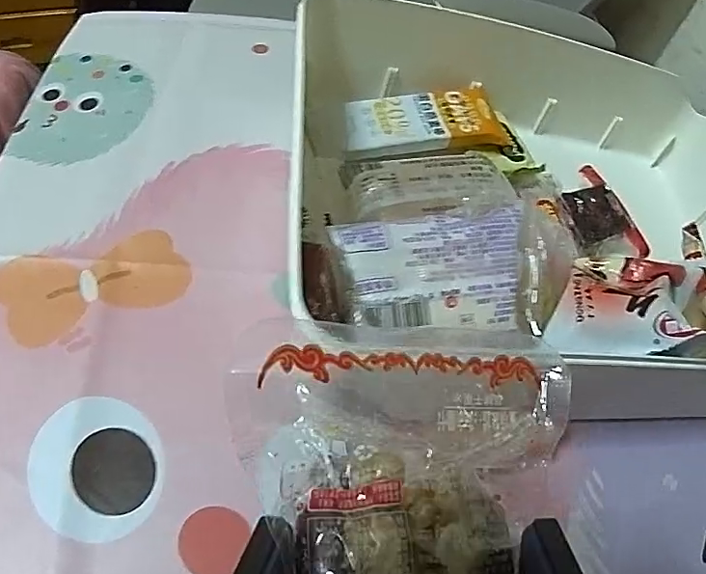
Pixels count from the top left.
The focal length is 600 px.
Input: How far does the camera sit from the spot at [601, 247] (m)? Leave out the unit.
Output: 0.359
Input: the camera and the spot at [6, 565] less than 0.5 meters apart? Answer yes or no.
Output: Yes
Input: Which is nearer to the camera, would you say: the spot at [673, 5] or the spot at [402, 444]?
Output: spot at [402, 444]
Input: How far is the spot at [659, 114] from me, looking through this camera (m)? Leave out the unit.
Output: 0.410
